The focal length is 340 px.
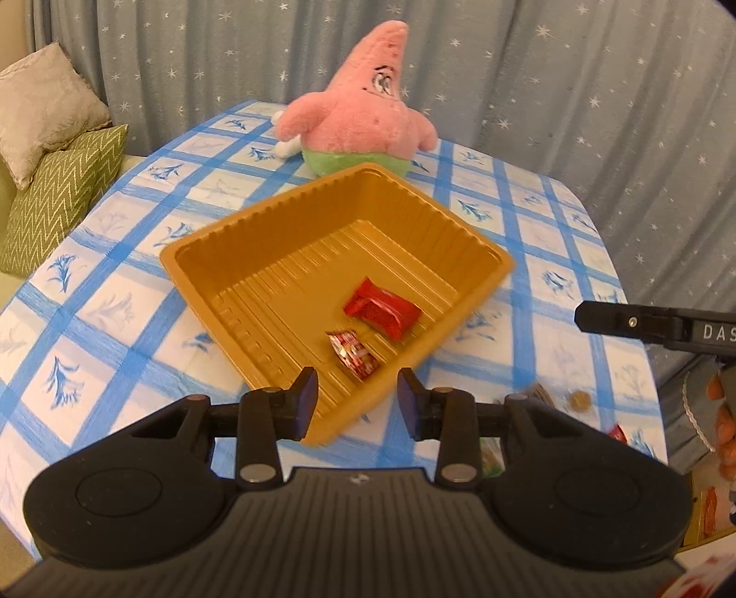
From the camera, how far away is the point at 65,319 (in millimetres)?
259

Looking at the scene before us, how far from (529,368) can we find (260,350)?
0.868ft

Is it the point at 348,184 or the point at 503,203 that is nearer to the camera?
the point at 348,184

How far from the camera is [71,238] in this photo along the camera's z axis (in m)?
0.33

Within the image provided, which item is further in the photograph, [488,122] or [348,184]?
[488,122]

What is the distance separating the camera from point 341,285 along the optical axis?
1.156ft

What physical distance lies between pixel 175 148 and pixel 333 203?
0.35m

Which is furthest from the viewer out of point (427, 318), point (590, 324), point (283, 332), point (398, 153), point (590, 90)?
point (590, 90)

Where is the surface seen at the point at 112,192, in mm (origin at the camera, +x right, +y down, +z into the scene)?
(-368, -147, 398)

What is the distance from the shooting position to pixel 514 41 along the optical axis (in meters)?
0.53

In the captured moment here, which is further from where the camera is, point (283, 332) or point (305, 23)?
point (305, 23)

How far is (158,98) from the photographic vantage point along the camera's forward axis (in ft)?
2.59

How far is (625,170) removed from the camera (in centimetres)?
64.6

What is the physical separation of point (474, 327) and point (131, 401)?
13.20 inches

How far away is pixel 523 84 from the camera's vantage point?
1.987 ft

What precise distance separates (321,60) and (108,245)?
1.950ft

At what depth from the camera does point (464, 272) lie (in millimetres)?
360

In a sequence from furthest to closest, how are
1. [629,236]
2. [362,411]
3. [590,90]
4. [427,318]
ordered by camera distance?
1. [629,236]
2. [590,90]
3. [427,318]
4. [362,411]

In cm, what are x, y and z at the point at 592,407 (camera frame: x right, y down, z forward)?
(25.1, 12.5, 29.2)

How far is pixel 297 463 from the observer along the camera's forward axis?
229mm

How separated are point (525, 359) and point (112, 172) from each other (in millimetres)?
1049

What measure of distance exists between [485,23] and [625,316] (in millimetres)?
626

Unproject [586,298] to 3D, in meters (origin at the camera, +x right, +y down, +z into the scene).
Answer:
(0.317, 0.010, 0.404)
